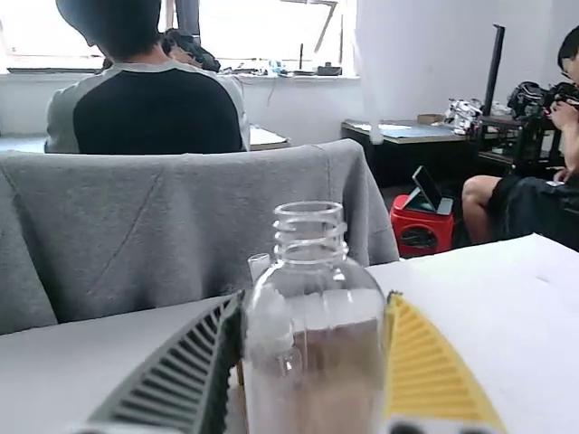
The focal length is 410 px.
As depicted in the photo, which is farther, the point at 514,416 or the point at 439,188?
the point at 439,188

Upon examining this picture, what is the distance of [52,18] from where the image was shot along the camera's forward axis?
2005 mm

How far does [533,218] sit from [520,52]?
1.626 metres

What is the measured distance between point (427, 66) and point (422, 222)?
118.0 cm

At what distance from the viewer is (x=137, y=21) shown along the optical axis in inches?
30.94

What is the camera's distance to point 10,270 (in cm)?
44.3

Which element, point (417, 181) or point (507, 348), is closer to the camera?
point (507, 348)

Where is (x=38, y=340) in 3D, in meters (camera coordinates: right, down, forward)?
(-0.283, 0.138, 0.459)

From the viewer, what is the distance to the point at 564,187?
1.315 m

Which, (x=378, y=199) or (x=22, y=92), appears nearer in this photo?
(x=378, y=199)

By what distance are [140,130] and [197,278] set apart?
40.6 centimetres

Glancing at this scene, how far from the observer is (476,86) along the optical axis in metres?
2.444

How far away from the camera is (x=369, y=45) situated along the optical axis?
2.285 m

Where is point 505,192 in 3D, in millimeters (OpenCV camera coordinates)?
(744, -89, 1421)

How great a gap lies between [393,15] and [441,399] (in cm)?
253.0

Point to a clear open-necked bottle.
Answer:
(312, 335)

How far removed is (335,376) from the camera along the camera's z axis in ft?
0.361

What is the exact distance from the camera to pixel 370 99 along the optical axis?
2318 mm
